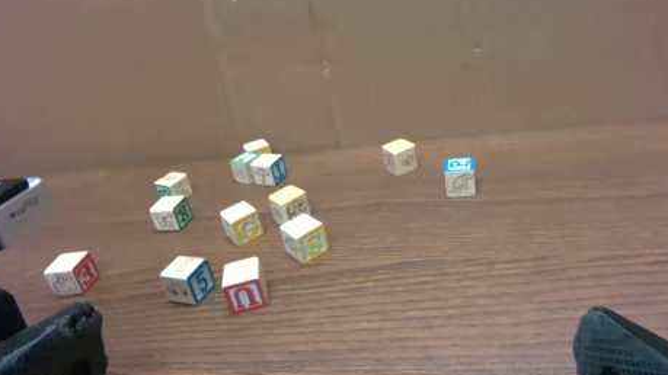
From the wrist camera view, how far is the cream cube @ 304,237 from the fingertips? 332mm
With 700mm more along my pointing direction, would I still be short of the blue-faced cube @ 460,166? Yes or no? no
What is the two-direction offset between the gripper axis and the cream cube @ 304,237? 43mm to the left; 170mm down
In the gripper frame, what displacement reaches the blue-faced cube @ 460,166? 109mm to the right; 138mm down; 363mm forward
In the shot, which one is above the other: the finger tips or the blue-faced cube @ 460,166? the blue-faced cube @ 460,166
